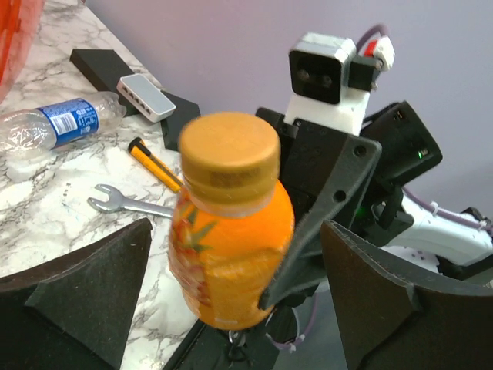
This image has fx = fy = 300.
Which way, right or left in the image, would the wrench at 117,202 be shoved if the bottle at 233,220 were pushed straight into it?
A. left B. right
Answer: A
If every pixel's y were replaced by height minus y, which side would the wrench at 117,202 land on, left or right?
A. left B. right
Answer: A
